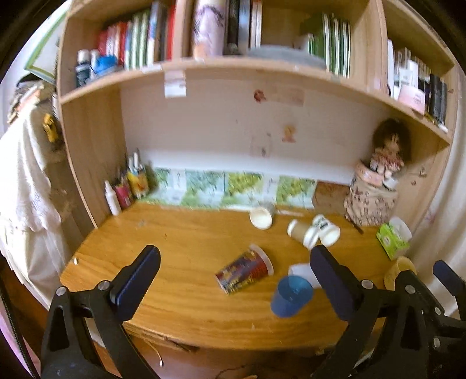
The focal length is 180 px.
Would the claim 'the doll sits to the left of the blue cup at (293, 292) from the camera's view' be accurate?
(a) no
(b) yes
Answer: (a) no
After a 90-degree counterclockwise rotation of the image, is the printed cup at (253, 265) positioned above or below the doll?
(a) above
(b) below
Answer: (b) below
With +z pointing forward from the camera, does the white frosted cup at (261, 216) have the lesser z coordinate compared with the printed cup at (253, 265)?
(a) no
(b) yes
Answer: (a) no
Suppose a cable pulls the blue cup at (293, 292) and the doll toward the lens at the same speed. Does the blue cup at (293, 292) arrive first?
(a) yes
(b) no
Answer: (a) yes
